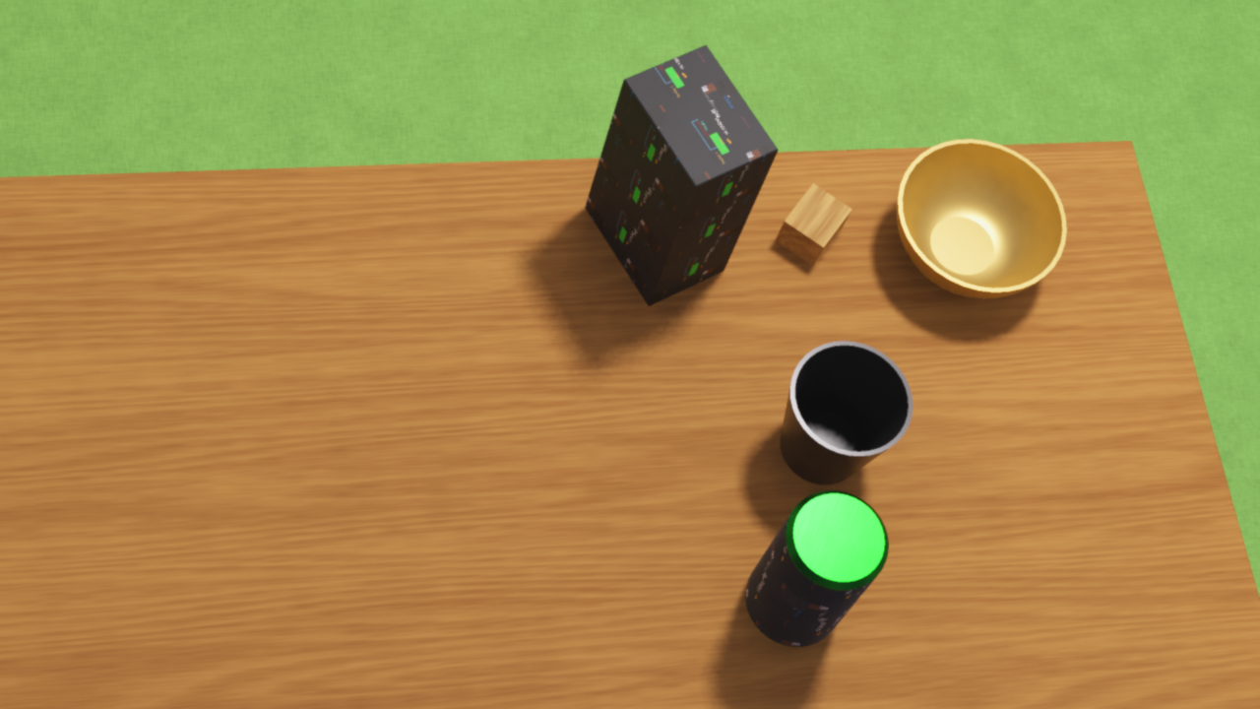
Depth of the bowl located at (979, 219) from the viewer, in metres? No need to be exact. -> 1.5 metres
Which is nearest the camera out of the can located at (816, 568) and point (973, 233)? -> the can located at (816, 568)
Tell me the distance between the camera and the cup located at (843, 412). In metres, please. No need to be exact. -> 1.4 metres
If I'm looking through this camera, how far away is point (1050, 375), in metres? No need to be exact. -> 1.5 metres
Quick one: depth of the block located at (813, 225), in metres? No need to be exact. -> 1.5 metres
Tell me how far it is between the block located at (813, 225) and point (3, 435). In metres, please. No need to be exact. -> 0.6 metres
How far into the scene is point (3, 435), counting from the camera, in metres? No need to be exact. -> 1.3 metres
